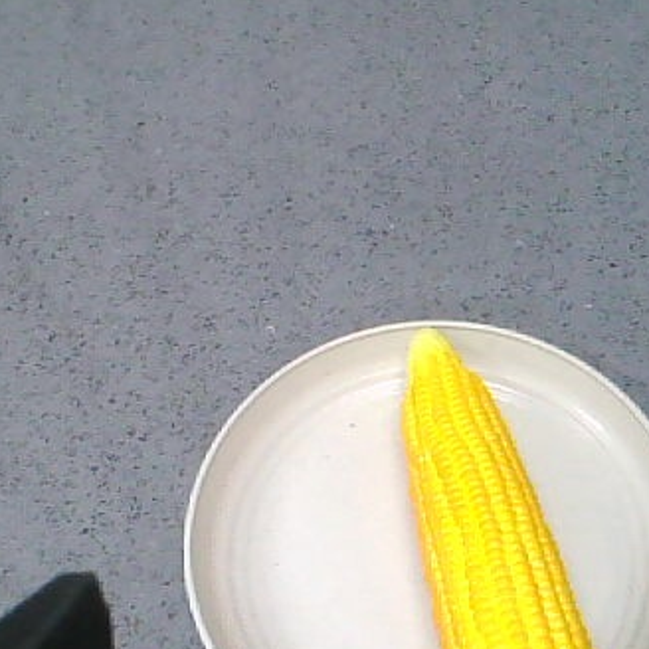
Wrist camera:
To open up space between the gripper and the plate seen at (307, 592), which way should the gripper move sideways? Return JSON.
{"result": "right"}
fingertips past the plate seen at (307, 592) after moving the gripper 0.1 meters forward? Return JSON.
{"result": false}
